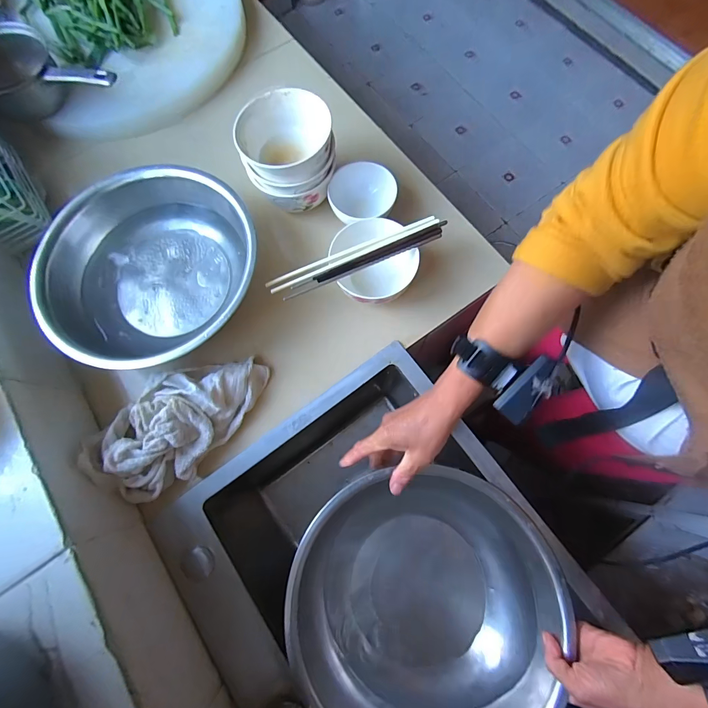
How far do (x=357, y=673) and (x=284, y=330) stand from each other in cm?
44.8

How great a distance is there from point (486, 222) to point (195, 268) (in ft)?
3.688

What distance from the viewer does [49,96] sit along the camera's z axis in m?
0.547

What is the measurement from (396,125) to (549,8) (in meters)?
0.952

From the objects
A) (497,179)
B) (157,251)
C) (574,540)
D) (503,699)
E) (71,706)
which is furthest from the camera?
(497,179)

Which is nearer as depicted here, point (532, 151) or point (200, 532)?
point (200, 532)

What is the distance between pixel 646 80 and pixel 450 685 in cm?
209.8

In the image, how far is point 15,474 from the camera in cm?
34.8

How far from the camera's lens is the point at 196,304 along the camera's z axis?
49.9cm

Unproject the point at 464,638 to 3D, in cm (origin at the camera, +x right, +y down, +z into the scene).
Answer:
(13.8, 35.7, 43.4)

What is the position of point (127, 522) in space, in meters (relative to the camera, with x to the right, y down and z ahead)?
(-0.264, 0.197, 0.404)

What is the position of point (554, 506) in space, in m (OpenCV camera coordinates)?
(0.501, 0.382, 0.867)

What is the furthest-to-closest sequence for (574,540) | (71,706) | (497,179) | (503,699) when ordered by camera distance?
(497,179) > (574,540) > (503,699) > (71,706)

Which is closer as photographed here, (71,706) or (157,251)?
(71,706)

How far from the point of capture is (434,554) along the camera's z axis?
472 millimetres

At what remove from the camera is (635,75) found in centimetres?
142.7

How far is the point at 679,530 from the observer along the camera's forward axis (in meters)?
0.634

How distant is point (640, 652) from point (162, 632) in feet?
1.607

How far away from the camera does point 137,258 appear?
51.9cm

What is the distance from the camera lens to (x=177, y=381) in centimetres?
44.2

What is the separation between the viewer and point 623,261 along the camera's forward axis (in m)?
0.278

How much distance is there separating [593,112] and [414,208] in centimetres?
147.0

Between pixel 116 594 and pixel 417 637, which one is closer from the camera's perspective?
pixel 116 594
